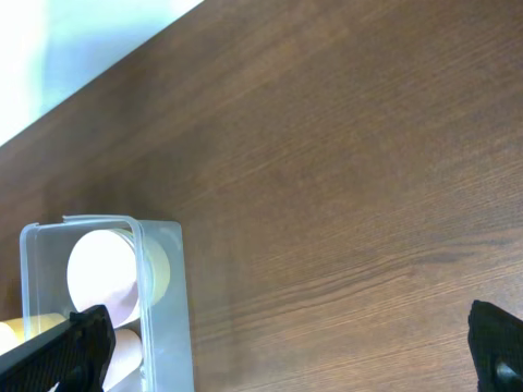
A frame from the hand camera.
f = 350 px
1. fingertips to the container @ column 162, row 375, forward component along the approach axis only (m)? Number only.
0.211
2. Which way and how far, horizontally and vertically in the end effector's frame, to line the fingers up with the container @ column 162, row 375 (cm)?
14.0 to the left / 28.9 down
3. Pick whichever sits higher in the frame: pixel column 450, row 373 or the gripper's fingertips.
the gripper's fingertips
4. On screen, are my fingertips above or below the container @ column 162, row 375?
above
